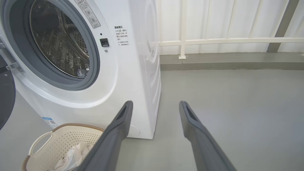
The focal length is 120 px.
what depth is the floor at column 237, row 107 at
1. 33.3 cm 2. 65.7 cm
2
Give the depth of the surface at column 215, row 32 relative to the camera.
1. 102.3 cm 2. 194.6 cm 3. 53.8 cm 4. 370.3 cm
1
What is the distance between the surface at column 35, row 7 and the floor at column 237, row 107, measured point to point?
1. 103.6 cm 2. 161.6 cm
1
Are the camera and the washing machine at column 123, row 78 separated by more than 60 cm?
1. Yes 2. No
2
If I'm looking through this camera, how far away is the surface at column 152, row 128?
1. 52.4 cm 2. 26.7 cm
1
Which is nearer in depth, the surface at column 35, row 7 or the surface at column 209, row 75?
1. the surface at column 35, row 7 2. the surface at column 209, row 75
1
